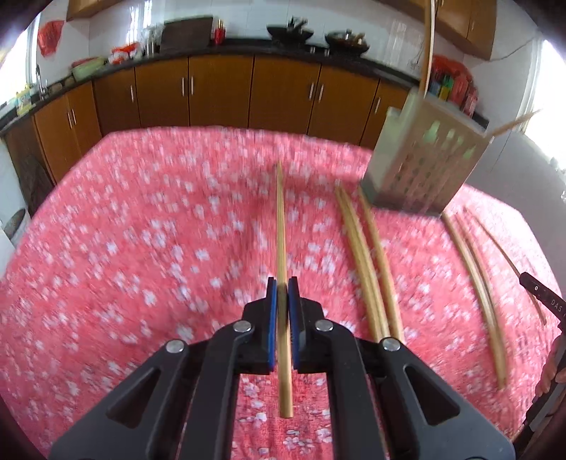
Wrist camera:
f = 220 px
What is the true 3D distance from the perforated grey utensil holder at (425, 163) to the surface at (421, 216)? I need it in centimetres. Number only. 8.4
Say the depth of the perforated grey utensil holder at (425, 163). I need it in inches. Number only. 7.6
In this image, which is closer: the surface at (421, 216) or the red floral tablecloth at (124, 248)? red floral tablecloth at (124, 248)
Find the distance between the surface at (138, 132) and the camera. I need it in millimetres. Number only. 302
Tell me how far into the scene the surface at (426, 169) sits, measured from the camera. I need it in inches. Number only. 7.8
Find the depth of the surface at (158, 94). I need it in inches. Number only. 38.9
